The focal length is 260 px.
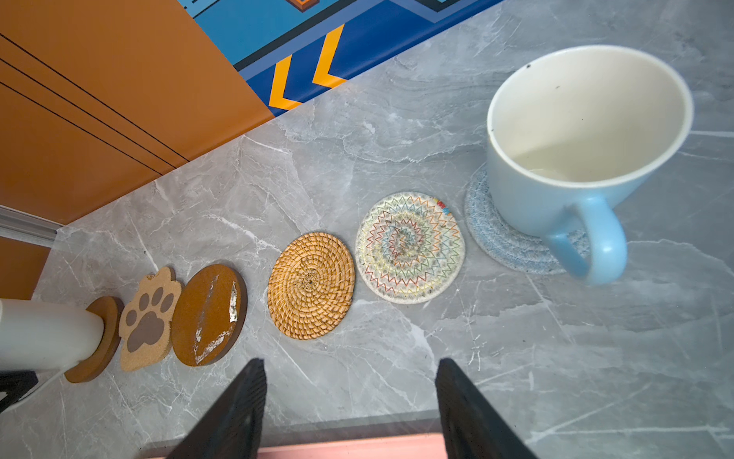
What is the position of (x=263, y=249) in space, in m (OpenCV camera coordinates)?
(-0.130, 0.024, 0.327)

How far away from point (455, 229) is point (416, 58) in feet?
0.778

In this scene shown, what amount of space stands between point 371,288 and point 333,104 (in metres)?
0.256

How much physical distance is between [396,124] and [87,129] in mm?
498

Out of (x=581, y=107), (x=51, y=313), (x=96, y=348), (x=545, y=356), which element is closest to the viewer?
(x=581, y=107)

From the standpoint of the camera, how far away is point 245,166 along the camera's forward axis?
1.303 feet

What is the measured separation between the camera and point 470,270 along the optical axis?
237 mm

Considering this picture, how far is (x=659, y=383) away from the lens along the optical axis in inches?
6.99

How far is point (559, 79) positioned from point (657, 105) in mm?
47

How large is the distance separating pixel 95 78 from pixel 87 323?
0.315 m

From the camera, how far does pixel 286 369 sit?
0.865ft

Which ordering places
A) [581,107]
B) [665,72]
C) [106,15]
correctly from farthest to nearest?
[106,15] → [581,107] → [665,72]

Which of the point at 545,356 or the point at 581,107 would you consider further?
the point at 545,356

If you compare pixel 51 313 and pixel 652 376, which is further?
pixel 51 313

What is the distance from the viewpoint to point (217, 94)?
39.4cm

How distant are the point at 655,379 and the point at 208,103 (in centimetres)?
56.1

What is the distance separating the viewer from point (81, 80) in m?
0.341

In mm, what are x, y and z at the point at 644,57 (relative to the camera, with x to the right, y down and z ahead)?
(139, -81, 138)

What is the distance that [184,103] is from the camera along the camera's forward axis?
15.60 inches

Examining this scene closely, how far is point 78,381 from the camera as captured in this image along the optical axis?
348mm

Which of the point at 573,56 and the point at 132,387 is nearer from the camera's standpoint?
the point at 573,56

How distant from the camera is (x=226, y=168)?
1.353ft

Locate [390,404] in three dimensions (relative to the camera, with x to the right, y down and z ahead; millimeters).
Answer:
(18, 134, 223)
